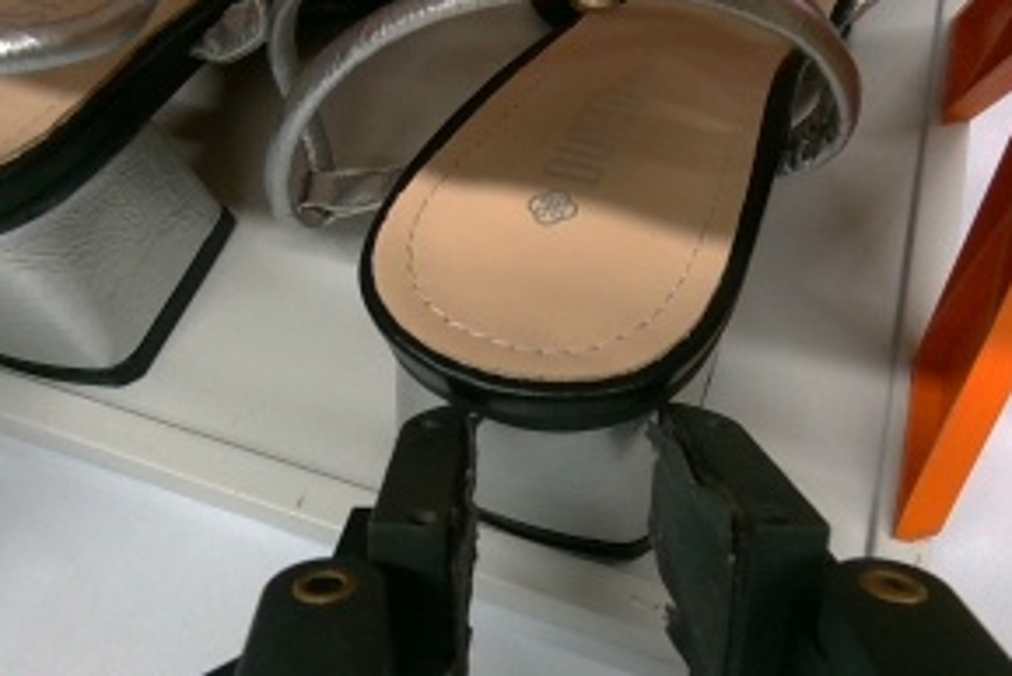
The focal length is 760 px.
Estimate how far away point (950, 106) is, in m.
0.176
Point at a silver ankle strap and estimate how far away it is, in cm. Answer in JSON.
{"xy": [327, 194], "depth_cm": 16.4}
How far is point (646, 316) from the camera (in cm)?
8.1
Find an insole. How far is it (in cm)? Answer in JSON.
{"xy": [555, 239], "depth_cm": 8.8}
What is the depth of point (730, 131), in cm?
9.8
